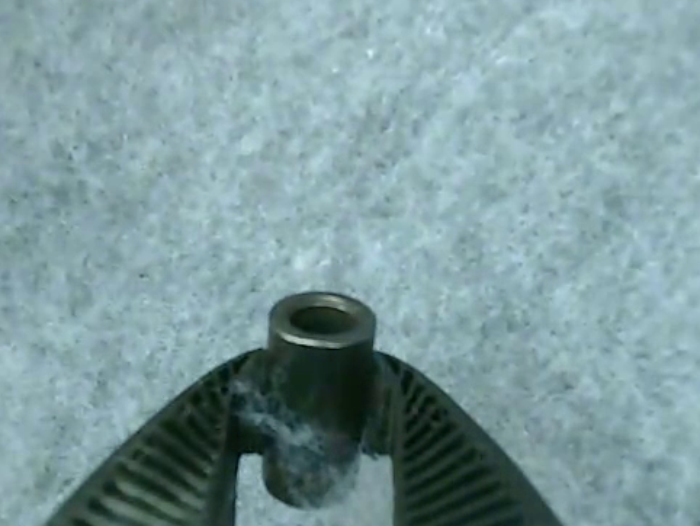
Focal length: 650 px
<question>please estimate depth for point 60,502
[cm] Reply in plain English.</question>
<answer>Point 60,502 sits about 17.7 centimetres away.</answer>
<question>Which is at less depth: point 86,95 or point 654,515? Reply in plain English.</question>
<answer>Point 654,515, it seems.</answer>
<question>Which of point 112,234 or point 535,114 is the shorter distance from the camera? Reply in plain English.</question>
<answer>Point 535,114, it seems.</answer>
